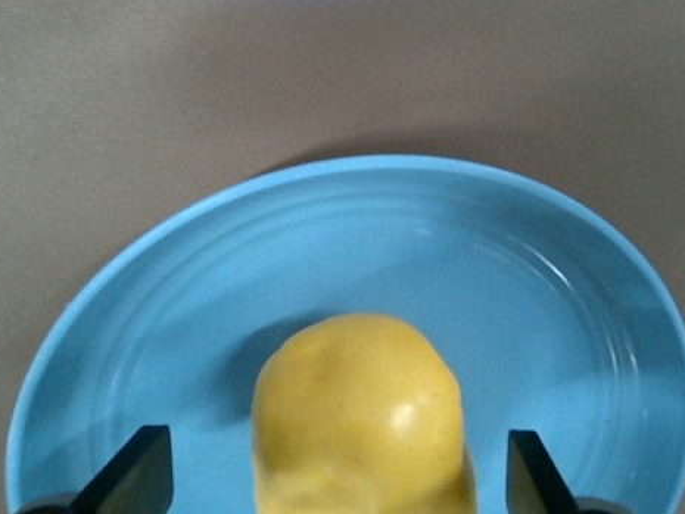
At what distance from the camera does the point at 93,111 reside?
0.473 ft

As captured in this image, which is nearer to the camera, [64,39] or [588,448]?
[64,39]

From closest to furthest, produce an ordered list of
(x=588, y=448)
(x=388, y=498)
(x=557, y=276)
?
1. (x=388, y=498)
2. (x=557, y=276)
3. (x=588, y=448)

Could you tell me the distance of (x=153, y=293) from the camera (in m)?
0.153

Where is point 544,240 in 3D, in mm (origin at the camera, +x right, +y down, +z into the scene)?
(56, -4, 154)

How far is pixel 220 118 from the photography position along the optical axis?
0.482ft

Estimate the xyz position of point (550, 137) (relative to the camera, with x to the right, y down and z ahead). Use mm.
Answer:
(58, -33, 154)

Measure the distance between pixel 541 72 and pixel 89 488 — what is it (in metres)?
0.146

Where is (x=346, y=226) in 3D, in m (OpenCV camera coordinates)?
(0.001, -0.008, 0.150)

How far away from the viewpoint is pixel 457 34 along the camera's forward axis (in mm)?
143

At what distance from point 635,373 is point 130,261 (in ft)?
0.481

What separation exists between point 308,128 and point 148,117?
0.132 ft

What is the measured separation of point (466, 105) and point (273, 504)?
0.112 m

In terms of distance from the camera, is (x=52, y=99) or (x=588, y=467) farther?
(x=588, y=467)

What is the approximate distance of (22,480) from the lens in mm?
156

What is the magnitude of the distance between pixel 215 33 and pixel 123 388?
0.099 metres

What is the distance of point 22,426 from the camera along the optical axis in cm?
14.8

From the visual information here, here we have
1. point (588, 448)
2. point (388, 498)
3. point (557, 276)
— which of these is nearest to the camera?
point (388, 498)

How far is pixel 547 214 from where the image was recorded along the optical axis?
14.4 cm

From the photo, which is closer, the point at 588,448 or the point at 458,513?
the point at 458,513

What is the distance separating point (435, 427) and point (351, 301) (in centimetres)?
4.3

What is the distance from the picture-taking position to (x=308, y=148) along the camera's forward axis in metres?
0.152

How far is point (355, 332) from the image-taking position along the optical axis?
0.456 ft
